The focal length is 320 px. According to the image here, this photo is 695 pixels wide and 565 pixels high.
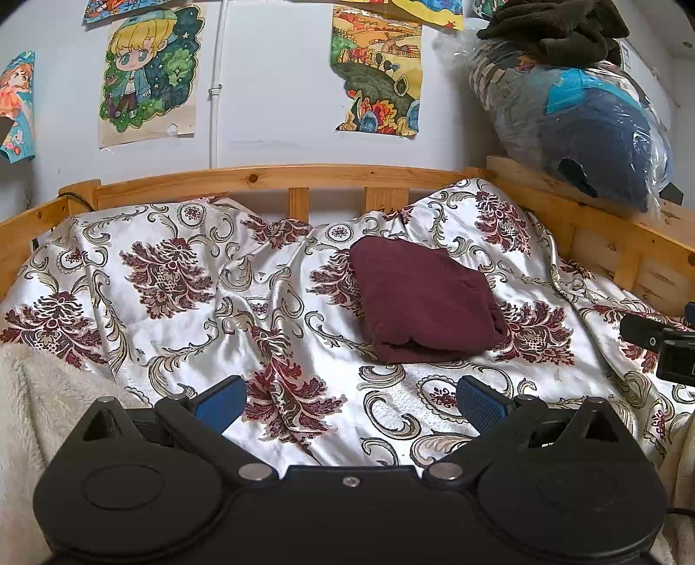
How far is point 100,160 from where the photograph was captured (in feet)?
1.82

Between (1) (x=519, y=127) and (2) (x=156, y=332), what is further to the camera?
(1) (x=519, y=127)

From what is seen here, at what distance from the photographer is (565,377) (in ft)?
1.17

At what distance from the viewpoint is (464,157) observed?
0.88 metres

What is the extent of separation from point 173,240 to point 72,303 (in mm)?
237

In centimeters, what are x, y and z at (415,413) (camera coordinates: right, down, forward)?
(6.7, 12.0, 32.4)

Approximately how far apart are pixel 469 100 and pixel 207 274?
867 mm

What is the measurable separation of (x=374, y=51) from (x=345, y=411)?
84.0cm

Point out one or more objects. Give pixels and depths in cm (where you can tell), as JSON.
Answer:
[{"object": "cream fleece blanket", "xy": [30, 391]}, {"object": "dark red garment", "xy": [423, 300], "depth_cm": 43.5}, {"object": "wooden bed rail", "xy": [278, 178], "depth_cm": 68.8}, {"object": "patterned satin bedspread", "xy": [182, 304], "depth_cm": 44.1}]

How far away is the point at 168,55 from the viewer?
1.682 feet

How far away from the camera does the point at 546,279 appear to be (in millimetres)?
566

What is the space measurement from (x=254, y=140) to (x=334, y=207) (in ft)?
0.86

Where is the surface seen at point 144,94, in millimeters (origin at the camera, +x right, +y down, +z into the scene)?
(-486, -480, 535)

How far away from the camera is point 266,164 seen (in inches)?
26.69

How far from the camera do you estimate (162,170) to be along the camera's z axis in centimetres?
63.6

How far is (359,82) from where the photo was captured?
2.296 feet

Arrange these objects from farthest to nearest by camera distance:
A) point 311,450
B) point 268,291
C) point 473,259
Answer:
point 473,259
point 268,291
point 311,450

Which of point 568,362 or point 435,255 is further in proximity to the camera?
point 435,255
